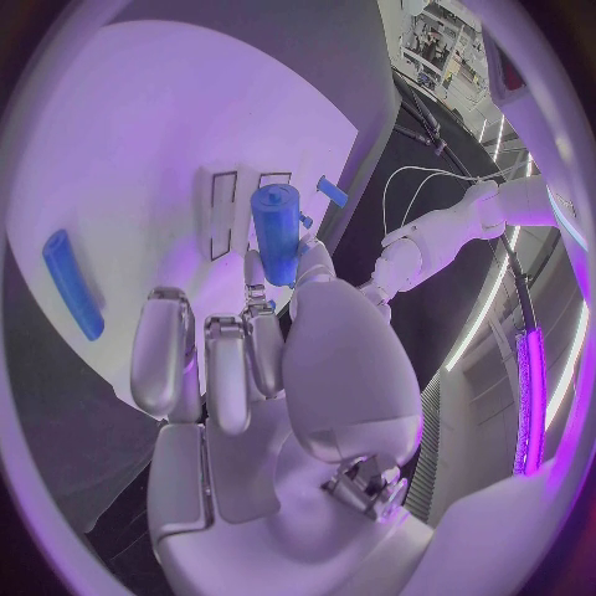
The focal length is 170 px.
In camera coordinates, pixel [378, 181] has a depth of 57.0 centimeters.
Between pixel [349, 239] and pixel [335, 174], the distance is 51.8 centimeters.
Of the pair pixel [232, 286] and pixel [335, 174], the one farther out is pixel [335, 174].
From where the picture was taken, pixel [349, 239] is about 73.1 centimeters away.
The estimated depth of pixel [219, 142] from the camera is 8.1 centimeters.
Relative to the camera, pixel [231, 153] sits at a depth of 9.3 centimeters.
